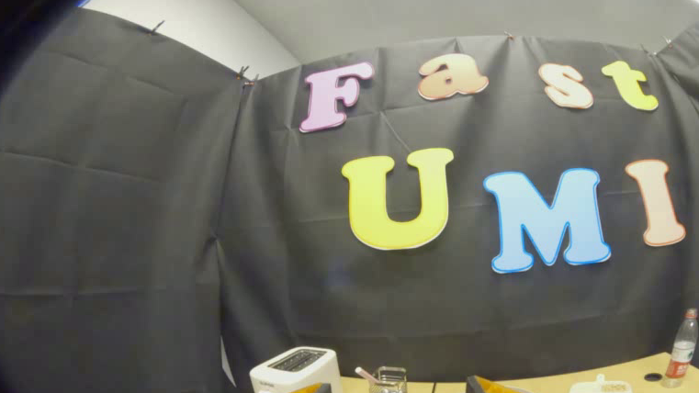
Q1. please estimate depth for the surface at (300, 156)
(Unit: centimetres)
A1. 108.3 centimetres.

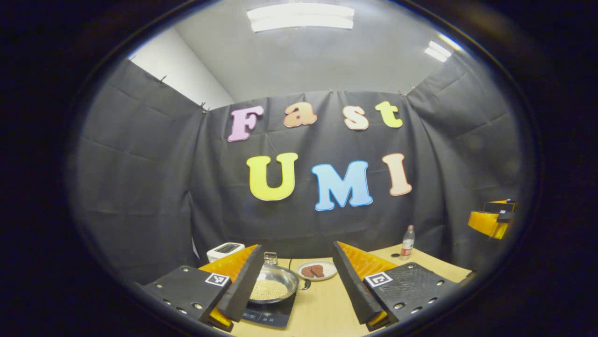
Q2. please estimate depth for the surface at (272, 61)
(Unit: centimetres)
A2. 189.0 centimetres.

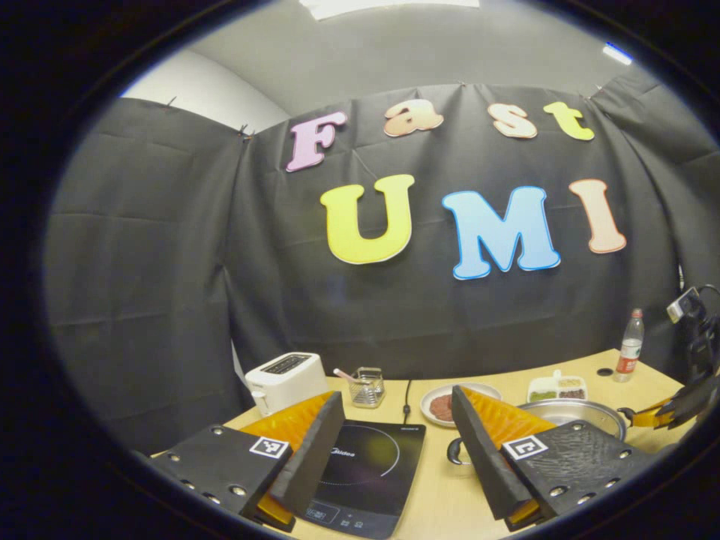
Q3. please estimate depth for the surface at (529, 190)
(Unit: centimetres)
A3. 65.6 centimetres.

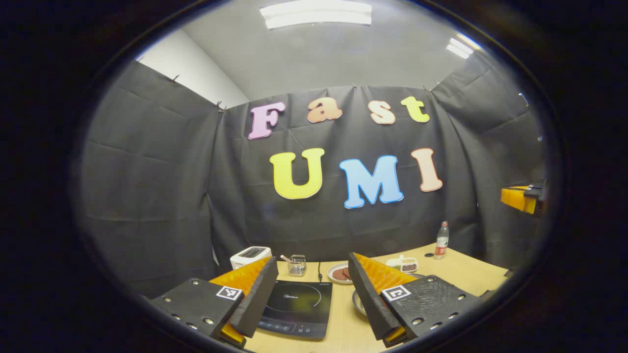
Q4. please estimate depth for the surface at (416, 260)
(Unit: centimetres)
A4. 59.8 centimetres.

